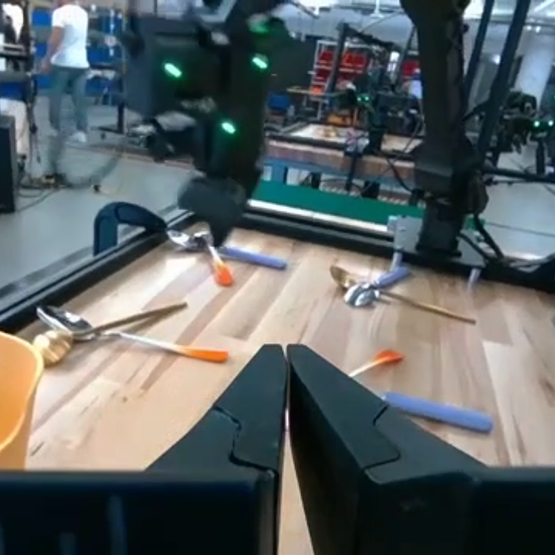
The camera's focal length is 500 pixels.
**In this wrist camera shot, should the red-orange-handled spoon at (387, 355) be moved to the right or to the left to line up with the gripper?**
Left.

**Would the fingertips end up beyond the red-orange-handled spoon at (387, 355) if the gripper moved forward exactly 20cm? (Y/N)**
N.

